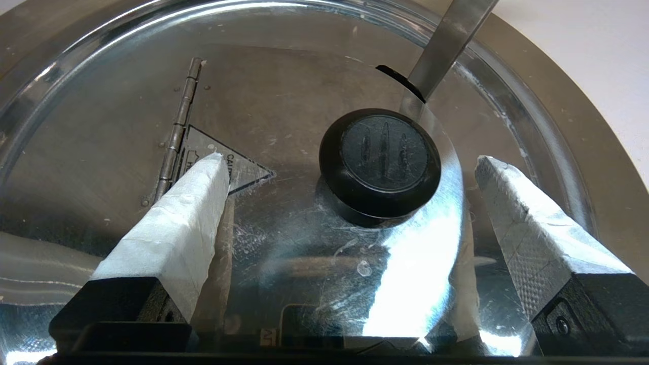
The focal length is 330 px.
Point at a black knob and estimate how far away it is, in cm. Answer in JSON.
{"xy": [380, 165], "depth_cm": 11.8}
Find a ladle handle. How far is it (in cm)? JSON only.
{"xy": [446, 46], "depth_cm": 14.4}
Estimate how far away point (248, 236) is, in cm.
12.7
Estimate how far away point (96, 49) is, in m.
0.158
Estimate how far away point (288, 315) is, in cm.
9.8
